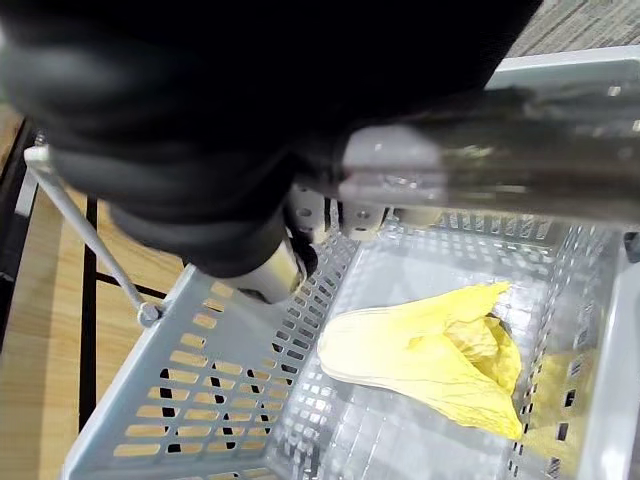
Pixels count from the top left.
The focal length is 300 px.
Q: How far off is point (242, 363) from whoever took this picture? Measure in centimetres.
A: It's about 26.9 centimetres away.
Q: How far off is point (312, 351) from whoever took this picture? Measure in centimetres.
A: It's about 35.3 centimetres away.
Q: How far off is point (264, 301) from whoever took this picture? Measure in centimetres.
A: It's about 10.6 centimetres away.
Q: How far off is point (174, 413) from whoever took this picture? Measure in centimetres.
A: It's about 23.2 centimetres away.
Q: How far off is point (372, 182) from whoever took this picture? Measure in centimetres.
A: It's about 6.2 centimetres away.
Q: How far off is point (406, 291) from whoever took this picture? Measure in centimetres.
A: It's about 34.0 centimetres away.
